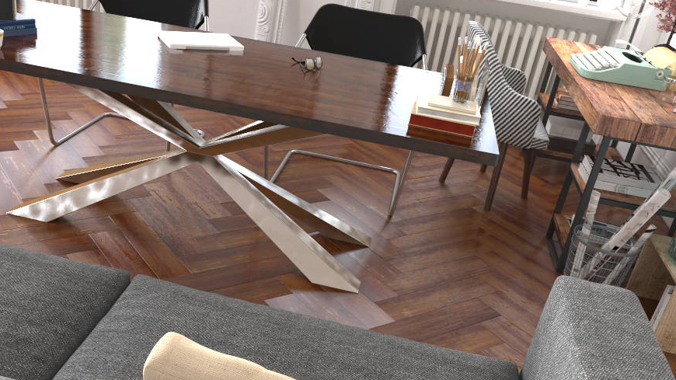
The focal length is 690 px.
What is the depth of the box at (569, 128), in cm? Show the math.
Endpoints: (546, 126), (593, 134)
Physical size ≈ 30.2 cm
Size in the image = √((593 - 546)² + (134 - 126)²) = 48 px
Depth = focal length · physical size / size in the image = 690 · 30.2 / 48 = 434.1 cm
